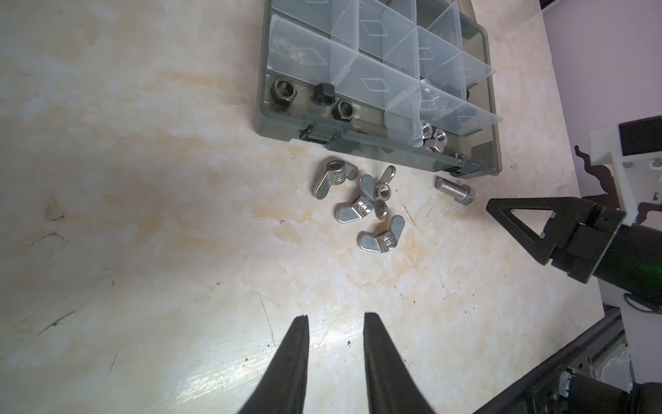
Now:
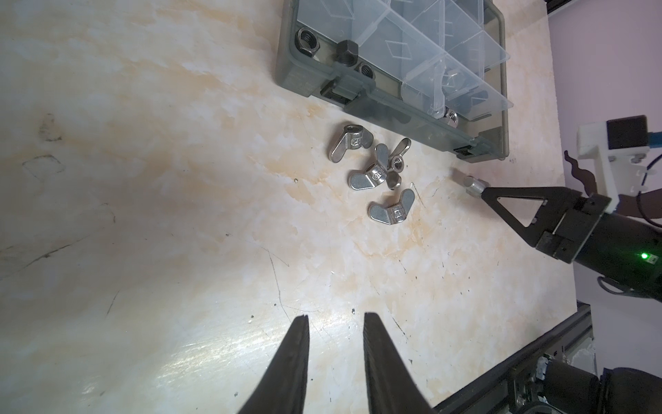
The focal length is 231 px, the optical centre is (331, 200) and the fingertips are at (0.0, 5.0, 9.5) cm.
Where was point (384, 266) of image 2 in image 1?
[379, 294]
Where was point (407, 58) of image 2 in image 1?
[385, 90]
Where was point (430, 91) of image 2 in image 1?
[411, 118]
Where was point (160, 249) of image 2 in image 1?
[156, 305]
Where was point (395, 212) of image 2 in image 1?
[385, 240]
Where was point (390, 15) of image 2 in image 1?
[360, 58]
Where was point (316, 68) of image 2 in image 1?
[288, 121]
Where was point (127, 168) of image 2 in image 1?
[123, 234]
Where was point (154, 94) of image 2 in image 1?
[144, 163]
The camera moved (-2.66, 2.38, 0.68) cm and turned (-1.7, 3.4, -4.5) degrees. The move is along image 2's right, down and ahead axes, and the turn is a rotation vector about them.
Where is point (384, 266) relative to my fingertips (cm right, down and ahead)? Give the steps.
In image 1: (379, 294)
Lens distortion: small
Without the rotation = (379, 294) rotated by (1.7, -3.4, 4.5) degrees = (357, 288)
Parallax in x = 357 − 384 = -27 px
Pixels from centre = 357 − 331 = 26 px
Depth = (focal length × move right − pixels from centre × move ahead) ÷ parallax = (231 × (-2.66) − 26 × 0.68) ÷ (-27) = (-614.46 − 17.68) ÷ (-27) = -632.14 ÷ (-27) = 23.4 cm
Right of the camera ≈ 5.3 cm
Down from the camera ≈ 6.3 cm
Offset = (right, down, depth) − fingertips = (5.3, 6.3, 23.4) − (0.0, 5.0, 9.5) = (5.3, 1.3, 13.9) cm
If I closed now, would that point be between the fingertips? no
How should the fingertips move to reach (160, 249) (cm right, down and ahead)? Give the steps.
In image 1: (156, 305)
Lens distortion: small, but non-square pixels can throw off triangulation
Depth ≈ 14.6 cm
Right of the camera ≈ -10.9 cm
Down from the camera ≈ 2.9 cm
Offset = (right, down, depth) − fingertips = (-10.9, 2.9, 14.6) − (0.0, 5.0, 9.5) = (-10.9, -2.1, 5.1) cm
If I closed now, would that point be between the fingertips? no
